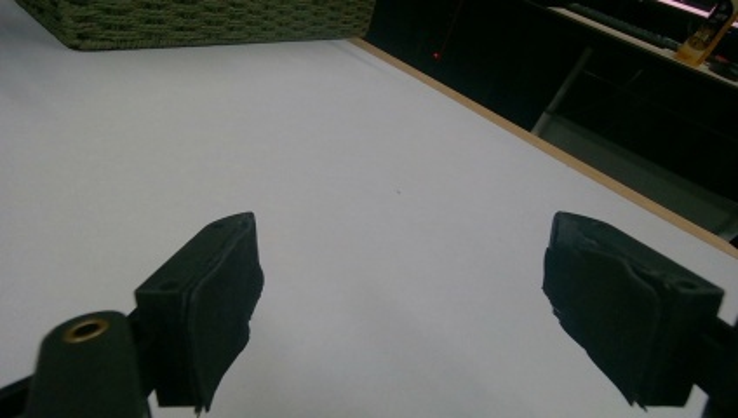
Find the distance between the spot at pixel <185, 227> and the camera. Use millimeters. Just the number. 194
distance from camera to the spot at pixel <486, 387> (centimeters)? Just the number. 17.6
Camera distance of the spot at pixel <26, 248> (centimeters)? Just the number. 16.0
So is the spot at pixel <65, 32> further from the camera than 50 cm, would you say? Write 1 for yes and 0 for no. 0
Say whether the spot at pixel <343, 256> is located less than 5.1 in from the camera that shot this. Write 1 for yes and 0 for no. 0
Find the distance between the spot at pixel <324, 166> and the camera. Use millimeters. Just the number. 273
